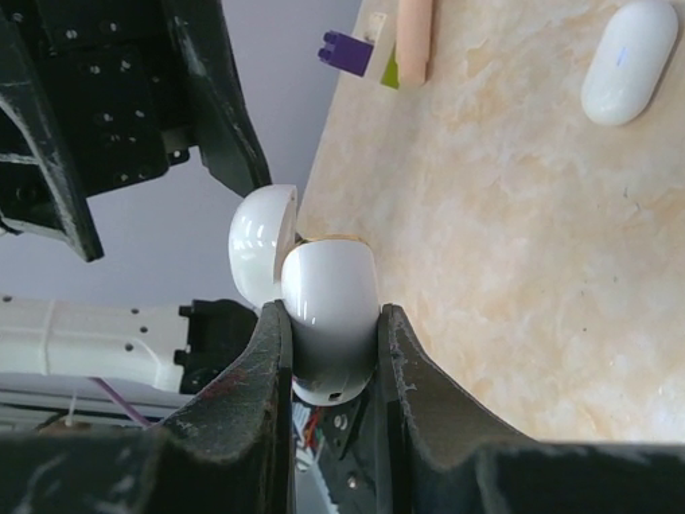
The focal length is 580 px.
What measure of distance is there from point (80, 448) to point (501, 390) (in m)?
0.354

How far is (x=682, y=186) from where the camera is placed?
27.0cm

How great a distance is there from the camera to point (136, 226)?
0.801 metres

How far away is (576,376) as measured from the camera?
31.0 centimetres

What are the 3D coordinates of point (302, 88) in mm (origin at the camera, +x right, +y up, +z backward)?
(-55, 235, -803)

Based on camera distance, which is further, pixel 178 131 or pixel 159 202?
pixel 159 202

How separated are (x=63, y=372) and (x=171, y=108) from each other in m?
0.353

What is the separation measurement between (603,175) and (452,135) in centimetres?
17.1

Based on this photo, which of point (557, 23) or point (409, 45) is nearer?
point (557, 23)

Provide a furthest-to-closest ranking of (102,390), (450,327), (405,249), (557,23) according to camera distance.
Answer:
(102,390) → (405,249) → (450,327) → (557,23)

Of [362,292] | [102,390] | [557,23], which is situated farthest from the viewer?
[102,390]

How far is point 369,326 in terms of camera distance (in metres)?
0.131

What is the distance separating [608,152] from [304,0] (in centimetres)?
56.6

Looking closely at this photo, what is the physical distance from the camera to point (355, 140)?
0.658 meters

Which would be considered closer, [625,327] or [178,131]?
[178,131]

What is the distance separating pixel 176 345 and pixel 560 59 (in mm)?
375

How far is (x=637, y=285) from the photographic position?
0.933ft

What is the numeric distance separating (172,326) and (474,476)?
504mm

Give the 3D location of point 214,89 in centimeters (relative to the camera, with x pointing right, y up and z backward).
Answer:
(-3.8, 5.1, -17.5)

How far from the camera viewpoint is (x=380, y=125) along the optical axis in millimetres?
605

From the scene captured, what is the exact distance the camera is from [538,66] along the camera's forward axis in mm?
386

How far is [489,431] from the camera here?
0.243 ft

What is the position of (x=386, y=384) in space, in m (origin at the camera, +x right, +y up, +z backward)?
(0.007, -0.020, -0.094)
